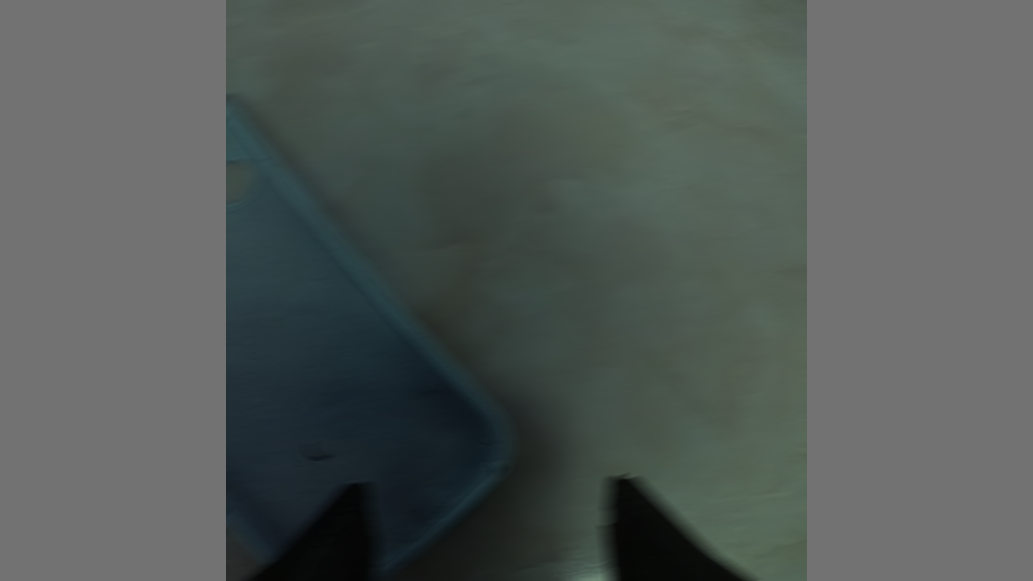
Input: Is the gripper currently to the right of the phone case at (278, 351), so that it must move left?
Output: Yep.
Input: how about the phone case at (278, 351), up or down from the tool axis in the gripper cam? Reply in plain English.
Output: That's a move up.
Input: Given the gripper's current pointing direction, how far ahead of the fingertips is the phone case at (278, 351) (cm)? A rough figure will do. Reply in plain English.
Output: I'd say 3 centimeters.
